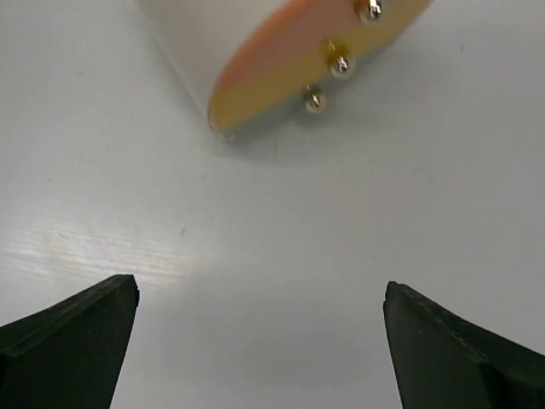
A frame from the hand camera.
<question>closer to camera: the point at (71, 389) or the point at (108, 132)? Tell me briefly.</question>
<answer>I'd say the point at (71, 389).</answer>
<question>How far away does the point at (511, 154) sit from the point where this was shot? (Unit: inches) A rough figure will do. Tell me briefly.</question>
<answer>The camera is 22 in from the point at (511, 154).</answer>
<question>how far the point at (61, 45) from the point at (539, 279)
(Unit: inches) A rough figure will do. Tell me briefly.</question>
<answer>About 23 in apart.</answer>
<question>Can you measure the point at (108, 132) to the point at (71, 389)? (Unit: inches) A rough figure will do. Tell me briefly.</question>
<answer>I get 16 in.</answer>
